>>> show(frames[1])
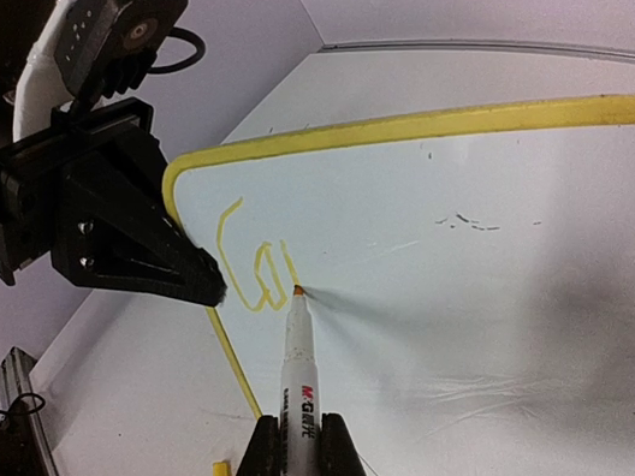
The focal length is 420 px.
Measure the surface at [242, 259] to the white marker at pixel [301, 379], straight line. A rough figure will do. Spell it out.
six centimetres
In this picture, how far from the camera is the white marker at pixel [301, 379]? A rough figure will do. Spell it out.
ten centimetres
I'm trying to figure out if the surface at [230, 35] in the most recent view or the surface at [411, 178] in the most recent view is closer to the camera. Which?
the surface at [411, 178] in the most recent view
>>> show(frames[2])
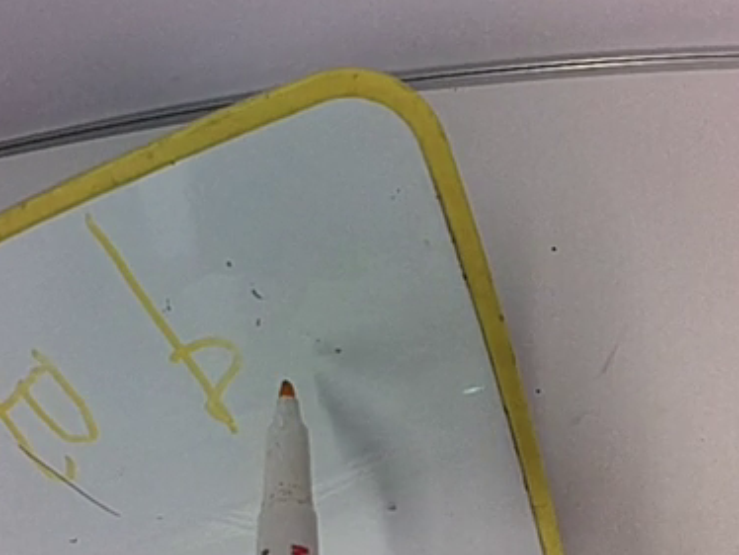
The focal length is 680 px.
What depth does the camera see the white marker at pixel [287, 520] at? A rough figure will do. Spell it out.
eleven centimetres
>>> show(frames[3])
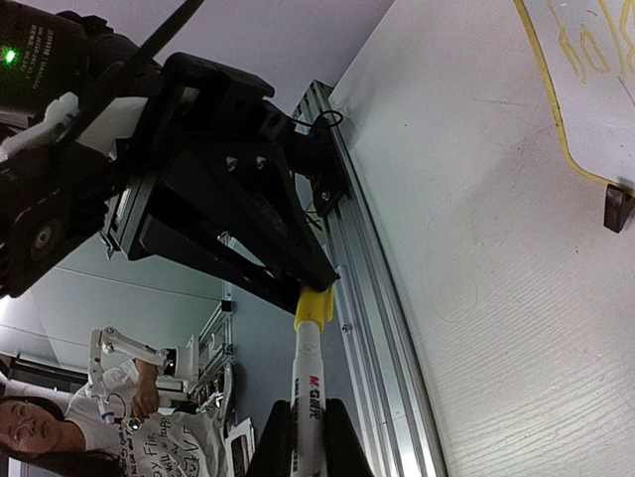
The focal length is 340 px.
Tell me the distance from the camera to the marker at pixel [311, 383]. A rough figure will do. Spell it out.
ten centimetres
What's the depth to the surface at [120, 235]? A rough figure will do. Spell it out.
fifteen centimetres
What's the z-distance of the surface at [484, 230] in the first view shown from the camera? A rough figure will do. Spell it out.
ten centimetres
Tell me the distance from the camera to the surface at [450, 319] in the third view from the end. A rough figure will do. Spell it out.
twelve centimetres
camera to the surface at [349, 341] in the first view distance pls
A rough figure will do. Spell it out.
fourteen centimetres
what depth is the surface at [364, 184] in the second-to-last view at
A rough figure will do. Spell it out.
fourteen centimetres
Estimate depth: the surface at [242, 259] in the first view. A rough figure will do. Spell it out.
fifteen centimetres
